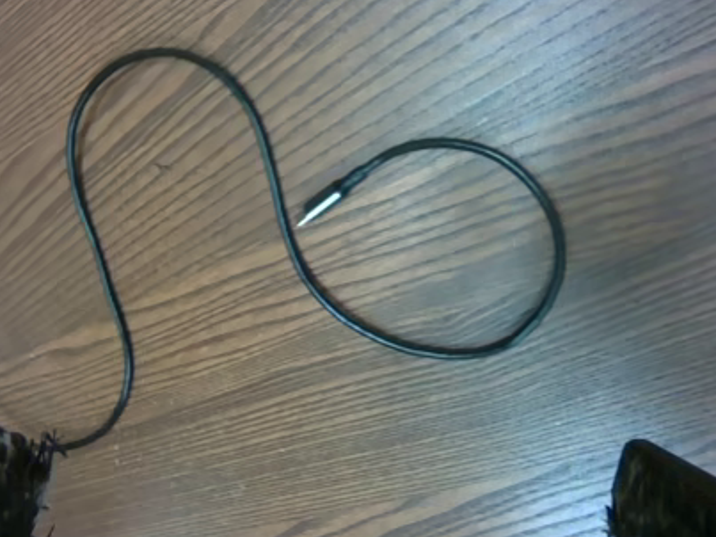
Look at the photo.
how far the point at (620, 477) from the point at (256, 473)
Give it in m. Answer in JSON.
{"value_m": 0.296}
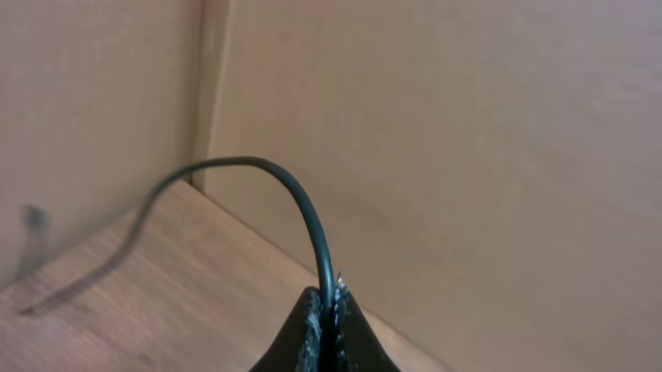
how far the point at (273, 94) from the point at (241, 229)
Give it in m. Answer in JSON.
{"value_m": 0.279}
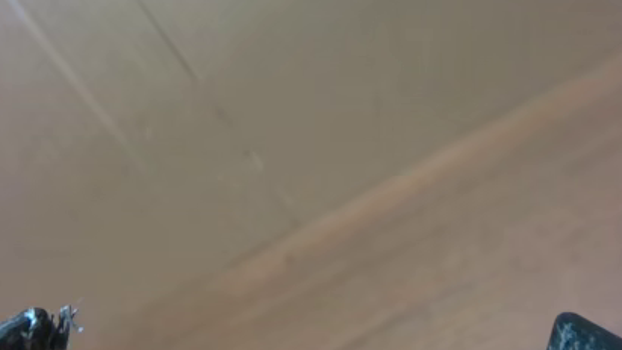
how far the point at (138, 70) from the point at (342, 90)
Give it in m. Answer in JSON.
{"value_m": 0.260}
